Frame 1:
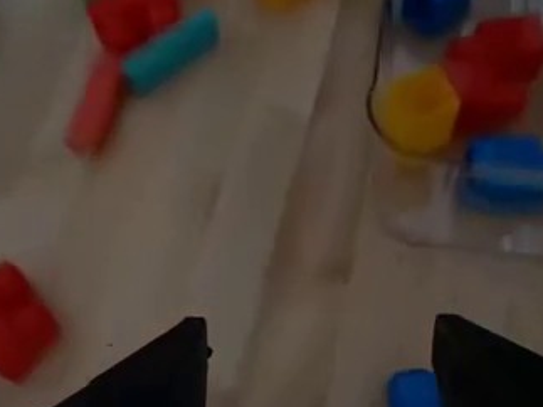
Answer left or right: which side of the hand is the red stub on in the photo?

Left

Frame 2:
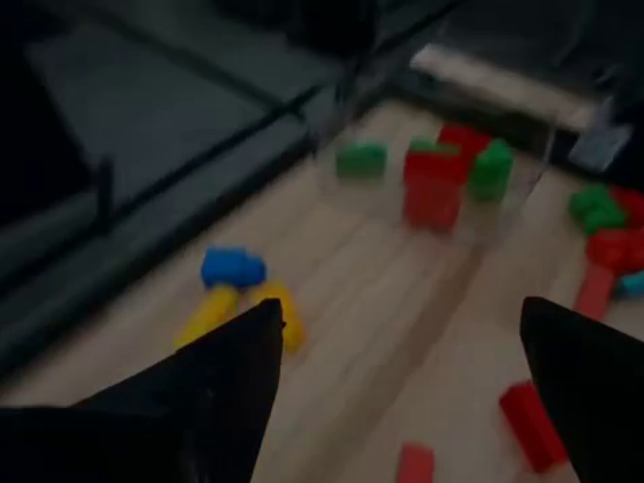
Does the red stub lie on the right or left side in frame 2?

Right

